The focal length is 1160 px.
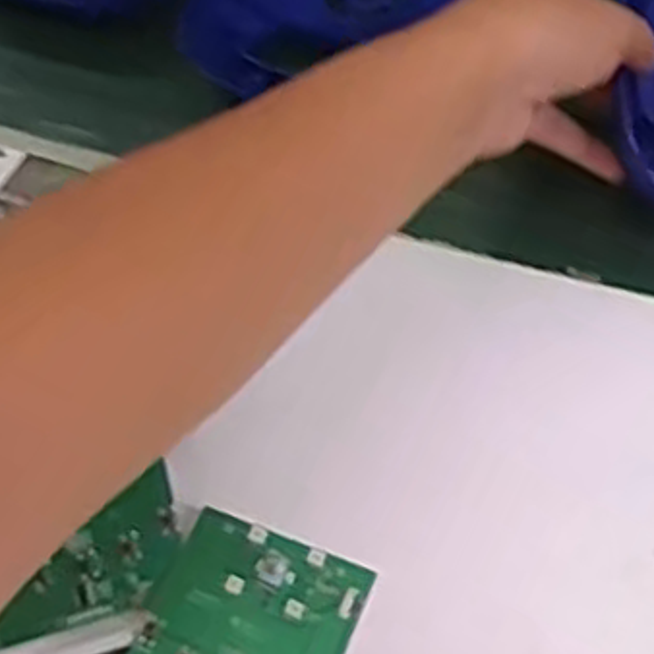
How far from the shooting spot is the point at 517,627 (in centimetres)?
45.5

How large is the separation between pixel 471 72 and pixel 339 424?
0.168m

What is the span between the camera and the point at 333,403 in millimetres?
505

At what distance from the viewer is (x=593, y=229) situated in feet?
2.043

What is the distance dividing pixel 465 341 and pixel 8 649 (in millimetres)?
212

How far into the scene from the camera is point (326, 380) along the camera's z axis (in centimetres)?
50.8

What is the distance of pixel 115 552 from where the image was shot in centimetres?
48.5

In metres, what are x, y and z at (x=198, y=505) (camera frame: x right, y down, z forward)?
(-0.049, 0.070, 0.490)

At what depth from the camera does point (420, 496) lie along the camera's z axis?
0.485 metres

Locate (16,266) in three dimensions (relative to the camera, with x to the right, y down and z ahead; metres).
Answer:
(-0.085, -0.018, 0.339)

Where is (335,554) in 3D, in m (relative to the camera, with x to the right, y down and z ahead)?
(0.005, 0.089, 0.481)

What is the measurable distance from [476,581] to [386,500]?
0.162ft

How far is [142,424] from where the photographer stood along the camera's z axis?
362mm

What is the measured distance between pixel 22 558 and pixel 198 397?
7.0cm

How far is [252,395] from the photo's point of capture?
0.505 meters

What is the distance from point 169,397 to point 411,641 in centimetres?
15.7

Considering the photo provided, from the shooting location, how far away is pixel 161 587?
48.2 cm
